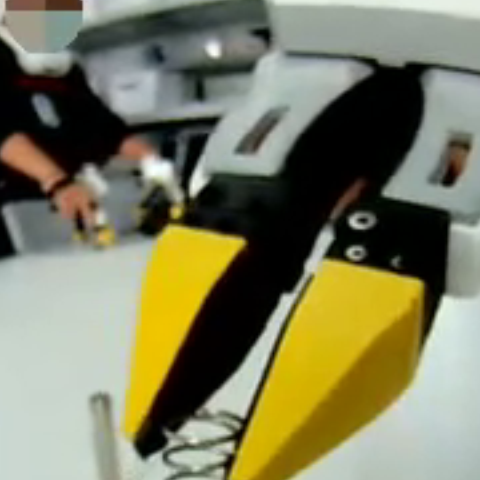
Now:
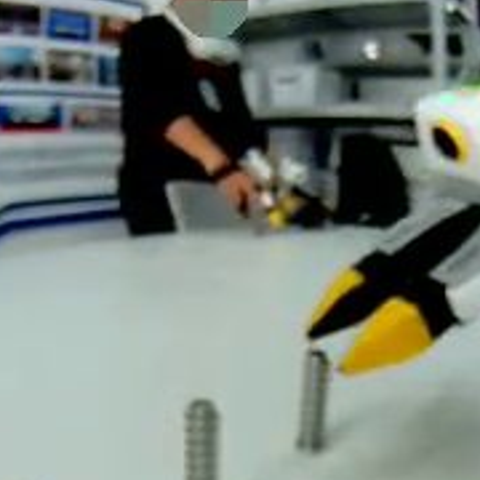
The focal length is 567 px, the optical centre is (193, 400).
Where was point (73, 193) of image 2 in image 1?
out of view
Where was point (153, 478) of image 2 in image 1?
out of view
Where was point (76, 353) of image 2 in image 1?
out of view
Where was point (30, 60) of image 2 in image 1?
out of view
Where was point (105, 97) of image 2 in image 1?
out of view
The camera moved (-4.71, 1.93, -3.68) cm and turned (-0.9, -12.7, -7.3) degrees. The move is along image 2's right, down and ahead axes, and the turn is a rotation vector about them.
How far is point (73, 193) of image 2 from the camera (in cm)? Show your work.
Match in image 1: out of view, so can't triangulate
Estimated depth ≈ 243.0 cm
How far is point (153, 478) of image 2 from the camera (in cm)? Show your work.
Match in image 1: out of view, so can't triangulate
Estimated depth ≈ 29.7 cm
